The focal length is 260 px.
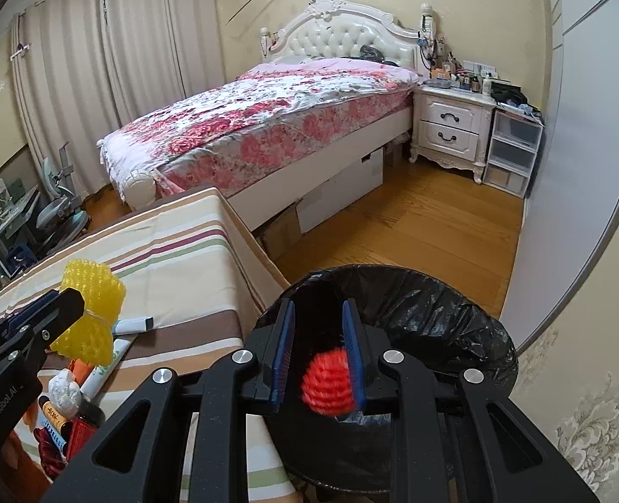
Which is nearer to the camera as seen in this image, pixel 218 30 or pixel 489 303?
pixel 489 303

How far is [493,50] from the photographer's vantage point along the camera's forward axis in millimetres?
1070

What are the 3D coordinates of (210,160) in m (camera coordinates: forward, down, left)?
(0.700, -0.261, 0.291)

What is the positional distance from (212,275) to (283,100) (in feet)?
2.838

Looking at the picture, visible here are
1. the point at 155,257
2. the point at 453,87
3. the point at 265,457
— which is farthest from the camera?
the point at 453,87

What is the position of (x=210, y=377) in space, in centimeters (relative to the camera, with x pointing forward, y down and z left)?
(6.8, 3.8, 2.9)

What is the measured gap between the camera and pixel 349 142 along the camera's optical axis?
3.785ft

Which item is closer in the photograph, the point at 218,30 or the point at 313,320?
the point at 313,320

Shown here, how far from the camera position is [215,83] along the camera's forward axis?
2610mm

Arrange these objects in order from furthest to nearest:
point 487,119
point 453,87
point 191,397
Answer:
point 453,87 → point 487,119 → point 191,397

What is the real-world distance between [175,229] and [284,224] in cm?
79.9

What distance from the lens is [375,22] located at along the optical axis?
1.439 meters

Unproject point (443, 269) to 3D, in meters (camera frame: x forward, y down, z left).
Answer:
(1.008, 0.079, -0.561)

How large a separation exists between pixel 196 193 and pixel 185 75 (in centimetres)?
295.5

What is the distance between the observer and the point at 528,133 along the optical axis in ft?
3.395

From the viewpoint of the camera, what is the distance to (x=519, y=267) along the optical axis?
2.611 ft

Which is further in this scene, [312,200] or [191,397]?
[312,200]

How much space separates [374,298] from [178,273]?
242mm

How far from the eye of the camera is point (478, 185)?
1424 mm

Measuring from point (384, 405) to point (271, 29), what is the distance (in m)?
3.263

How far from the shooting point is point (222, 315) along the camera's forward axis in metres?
0.218

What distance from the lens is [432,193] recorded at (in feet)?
4.615

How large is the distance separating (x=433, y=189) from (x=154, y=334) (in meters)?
1.582
